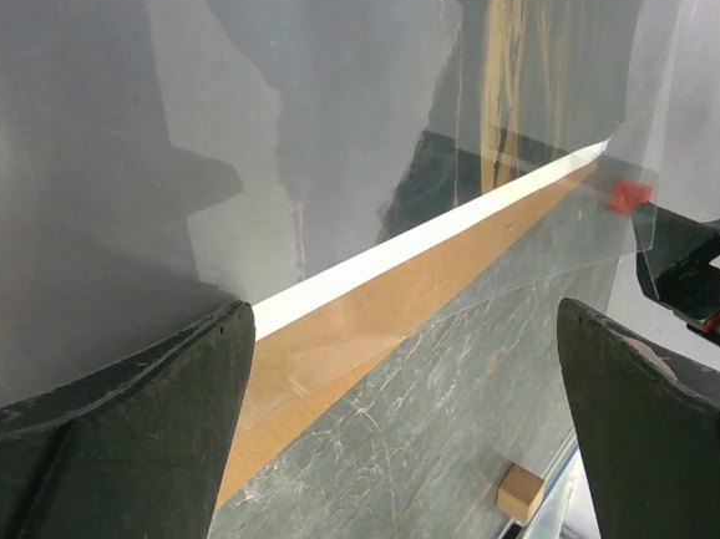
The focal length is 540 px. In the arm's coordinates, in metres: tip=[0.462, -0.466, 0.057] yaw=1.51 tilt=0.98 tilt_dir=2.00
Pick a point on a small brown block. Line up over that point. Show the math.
Small brown block: pixel (522, 486)
Going straight down, the gripper lands at: (309, 269)
Gap right in the image ≈ 0.207 m
Gap up in the image ≈ -0.311 m
Image right, in the arm's axes = (cos(yaw), sin(yaw)) = (cos(1.51), sin(1.51)) = (0.061, 0.998)
Image up, in the arm's axes = (-sin(yaw), cos(yaw)) = (-0.998, 0.061)
Move = gap right * image right + gap up * image up = 0.207 * (0.061, 0.998) + (-0.311) * (-0.998, 0.061) = (0.323, 0.188) m
Target = tip + move = (0.462, -0.466) + (0.323, 0.188) = (0.785, -0.278) m
Distance to move = sqrt(0.323^2 + 0.188^2) = 0.374 m
Already lined up (within 0.02 m)? 0.374 >= 0.02, so no
